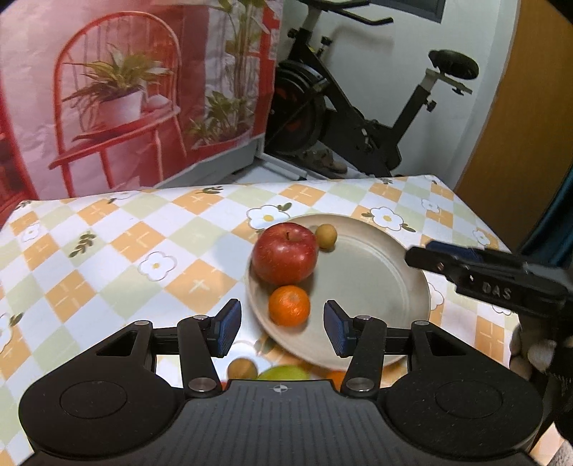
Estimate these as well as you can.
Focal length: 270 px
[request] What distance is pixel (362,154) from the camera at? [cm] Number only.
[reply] 114.9
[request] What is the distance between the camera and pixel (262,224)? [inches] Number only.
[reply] 13.5
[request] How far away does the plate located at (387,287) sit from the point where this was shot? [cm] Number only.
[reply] 28.4
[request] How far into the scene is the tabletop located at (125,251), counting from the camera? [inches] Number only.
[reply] 11.0
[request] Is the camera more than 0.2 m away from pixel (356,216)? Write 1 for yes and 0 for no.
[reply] 1
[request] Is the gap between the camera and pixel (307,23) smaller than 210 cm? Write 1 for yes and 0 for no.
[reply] 1
